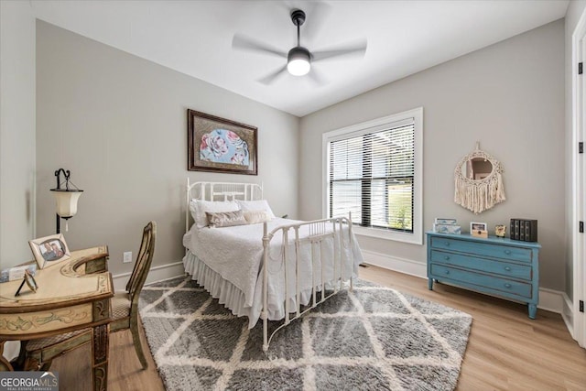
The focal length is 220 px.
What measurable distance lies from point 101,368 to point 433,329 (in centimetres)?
233

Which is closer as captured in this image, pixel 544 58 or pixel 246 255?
pixel 246 255

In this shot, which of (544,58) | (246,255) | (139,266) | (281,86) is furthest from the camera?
(281,86)

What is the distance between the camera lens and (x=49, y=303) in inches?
38.3

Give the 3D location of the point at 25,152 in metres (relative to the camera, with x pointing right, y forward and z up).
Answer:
(-2.22, 1.86, 0.36)

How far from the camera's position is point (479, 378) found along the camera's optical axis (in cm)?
144

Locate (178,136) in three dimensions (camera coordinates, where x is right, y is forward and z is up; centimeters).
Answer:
(-161, 314, 82)

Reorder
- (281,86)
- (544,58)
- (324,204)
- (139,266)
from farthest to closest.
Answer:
(324,204), (281,86), (544,58), (139,266)

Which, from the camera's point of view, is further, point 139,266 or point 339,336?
point 339,336

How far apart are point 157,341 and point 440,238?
3.01 metres

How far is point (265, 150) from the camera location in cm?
425

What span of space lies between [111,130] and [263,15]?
213 cm

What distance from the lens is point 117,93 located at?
2.66 meters

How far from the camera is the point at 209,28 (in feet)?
7.55

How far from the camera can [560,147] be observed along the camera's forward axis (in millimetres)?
2186

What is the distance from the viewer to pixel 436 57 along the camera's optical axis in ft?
9.20

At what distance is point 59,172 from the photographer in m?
2.19

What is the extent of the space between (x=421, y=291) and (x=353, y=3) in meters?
3.11

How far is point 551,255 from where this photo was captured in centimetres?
224

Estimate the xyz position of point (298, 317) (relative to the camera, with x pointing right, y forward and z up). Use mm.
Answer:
(46, 2049, -1112)

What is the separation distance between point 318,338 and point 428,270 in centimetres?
174

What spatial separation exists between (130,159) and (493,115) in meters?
4.32
